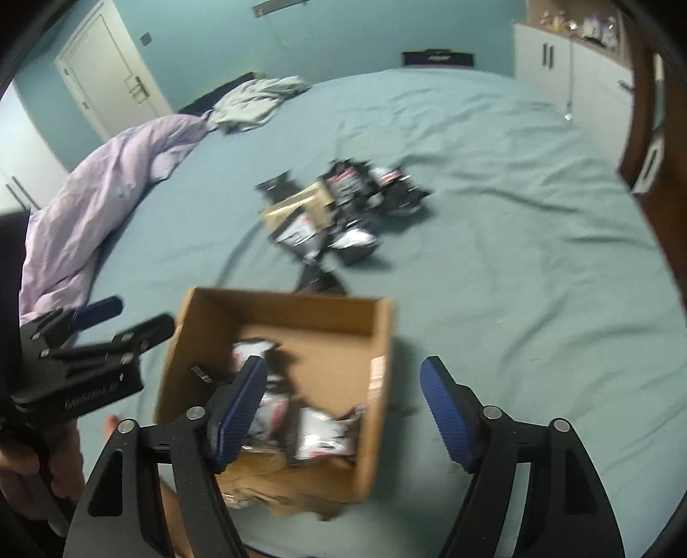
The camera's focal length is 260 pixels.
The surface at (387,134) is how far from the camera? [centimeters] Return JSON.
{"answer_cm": 39.4}
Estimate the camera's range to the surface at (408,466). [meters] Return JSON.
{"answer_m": 0.177}
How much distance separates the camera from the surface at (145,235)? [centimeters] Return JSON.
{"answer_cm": 43.8}
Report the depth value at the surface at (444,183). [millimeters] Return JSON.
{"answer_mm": 303}
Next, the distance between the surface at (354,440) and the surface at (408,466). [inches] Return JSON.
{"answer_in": 2.1}
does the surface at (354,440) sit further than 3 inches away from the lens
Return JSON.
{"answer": true}
